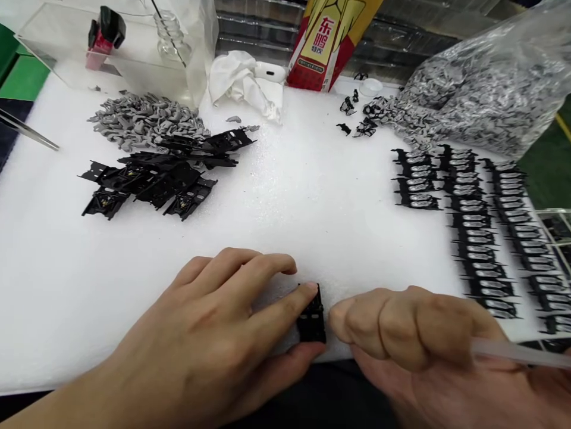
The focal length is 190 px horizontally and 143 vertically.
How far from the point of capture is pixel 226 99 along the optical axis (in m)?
0.211

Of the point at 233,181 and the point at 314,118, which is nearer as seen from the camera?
the point at 233,181

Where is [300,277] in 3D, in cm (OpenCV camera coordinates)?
(1.3, 7.7, 17.5)

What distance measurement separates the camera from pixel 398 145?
0.256 meters

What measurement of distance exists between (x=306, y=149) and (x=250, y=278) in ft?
0.626

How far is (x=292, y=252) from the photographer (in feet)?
0.587

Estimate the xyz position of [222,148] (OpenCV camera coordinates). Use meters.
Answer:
(-0.059, -0.081, 0.172)

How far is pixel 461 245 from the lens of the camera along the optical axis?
22.2 cm

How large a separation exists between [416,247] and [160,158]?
0.270 metres

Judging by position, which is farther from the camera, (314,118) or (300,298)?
(314,118)

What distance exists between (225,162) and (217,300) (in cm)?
14.8

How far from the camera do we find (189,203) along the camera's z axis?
0.158 meters

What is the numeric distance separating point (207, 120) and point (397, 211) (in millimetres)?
247

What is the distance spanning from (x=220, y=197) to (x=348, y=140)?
18.0 centimetres

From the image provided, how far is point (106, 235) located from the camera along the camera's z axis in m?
0.148

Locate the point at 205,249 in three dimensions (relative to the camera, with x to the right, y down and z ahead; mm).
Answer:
(-70, 41, 160)

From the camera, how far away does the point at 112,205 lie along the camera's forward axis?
5.78 inches

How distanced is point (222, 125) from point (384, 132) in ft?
0.664

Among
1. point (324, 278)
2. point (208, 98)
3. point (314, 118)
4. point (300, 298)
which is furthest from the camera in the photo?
point (314, 118)

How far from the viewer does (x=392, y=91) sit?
1.032 feet

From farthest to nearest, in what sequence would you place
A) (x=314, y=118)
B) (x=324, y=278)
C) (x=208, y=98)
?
(x=314, y=118)
(x=208, y=98)
(x=324, y=278)

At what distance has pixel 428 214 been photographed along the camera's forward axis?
231mm
